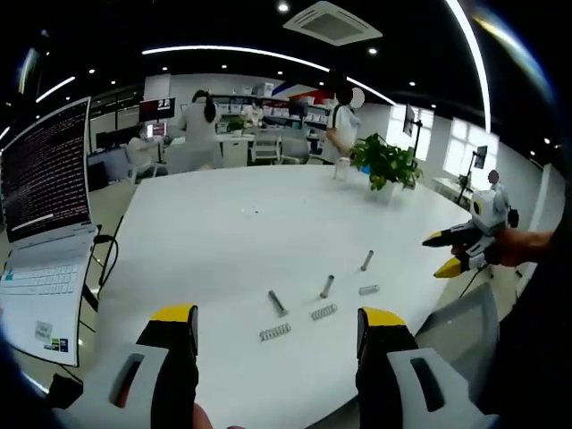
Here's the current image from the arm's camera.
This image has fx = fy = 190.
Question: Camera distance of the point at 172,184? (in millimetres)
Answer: 842 millimetres.

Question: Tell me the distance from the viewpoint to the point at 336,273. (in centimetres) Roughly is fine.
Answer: 43 centimetres.

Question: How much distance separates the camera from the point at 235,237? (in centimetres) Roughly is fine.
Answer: 52 centimetres.

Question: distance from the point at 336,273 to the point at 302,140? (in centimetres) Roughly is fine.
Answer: 240 centimetres.

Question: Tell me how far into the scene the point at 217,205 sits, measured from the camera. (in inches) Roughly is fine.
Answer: 27 inches.

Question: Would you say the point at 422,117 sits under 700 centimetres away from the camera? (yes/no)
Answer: Yes.

